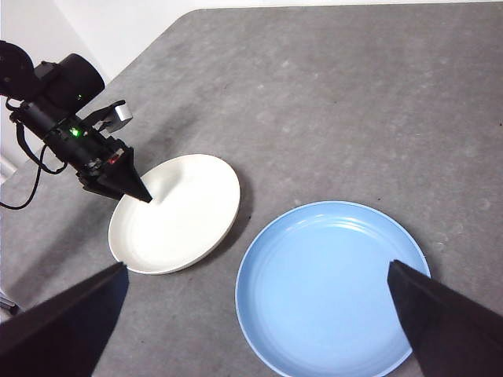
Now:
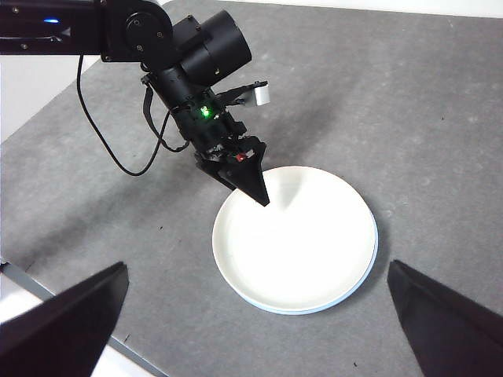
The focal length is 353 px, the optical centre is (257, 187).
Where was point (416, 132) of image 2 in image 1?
[469, 142]
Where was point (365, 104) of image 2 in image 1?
[403, 111]
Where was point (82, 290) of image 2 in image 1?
on the gripper
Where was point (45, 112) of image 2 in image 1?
hidden
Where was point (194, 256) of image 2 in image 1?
[205, 298]
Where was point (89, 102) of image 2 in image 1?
hidden
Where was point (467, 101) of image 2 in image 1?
out of view
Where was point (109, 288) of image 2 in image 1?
on the gripper
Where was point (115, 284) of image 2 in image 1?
on the gripper
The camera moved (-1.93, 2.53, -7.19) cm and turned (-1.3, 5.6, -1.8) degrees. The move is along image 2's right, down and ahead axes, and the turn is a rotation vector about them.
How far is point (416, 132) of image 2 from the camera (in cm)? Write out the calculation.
In image 1: (469, 142)
Lens distortion: small
Without the rotation = (469, 142) rotated by (1.3, -5.6, 1.8) degrees = (426, 142)
Parallax in x = 426 - 416 = 10 px
Pixels from centre = 426 - 257 = 169 px
Depth = (focal length * move right - pixels from centre * move ahead) / parallax = (353 * (-1.93) - 169 * (-7.19)) / 10 = (-681.29 - (-1215.11)) / 10 = 533.82 / 10 = 53.4 cm
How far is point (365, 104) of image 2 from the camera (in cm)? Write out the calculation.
In image 1: (403, 111)
Lens distortion: small
Without the rotation = (403, 111) rotated by (1.3, -5.6, 1.8) degrees = (367, 109)
Parallax in y = 109 - 104 = 5 px, too small to triangulate
Depth by eye: about 59.4 cm
